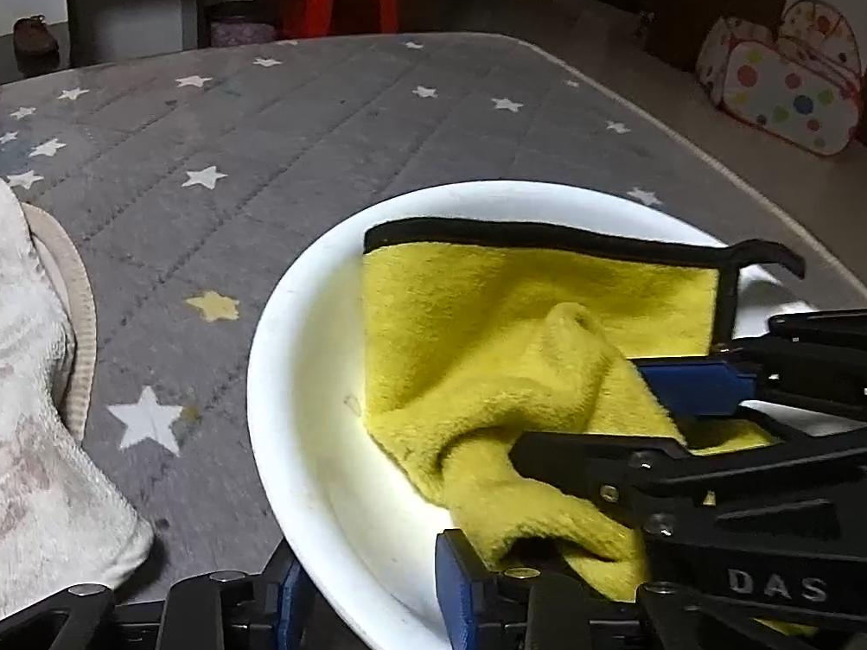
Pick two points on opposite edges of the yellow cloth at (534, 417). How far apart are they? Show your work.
True span ≈ 9.9 cm
Endpoints: (363, 394), (682, 438)
Span in the image = √((682 - 363)² + (438 - 394)²) = 322 px
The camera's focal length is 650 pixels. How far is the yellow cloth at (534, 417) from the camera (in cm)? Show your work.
Depth = focal length · true span / span in the image = 650 · 9.9 / 322 = 20.0 cm
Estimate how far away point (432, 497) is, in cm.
18.2
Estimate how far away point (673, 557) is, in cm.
11.6
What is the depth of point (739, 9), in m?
2.61
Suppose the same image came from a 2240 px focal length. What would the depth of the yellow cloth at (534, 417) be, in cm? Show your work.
Depth = focal length · true span / span in the image = 2240 · 9.9 / 322 = 68.9 cm
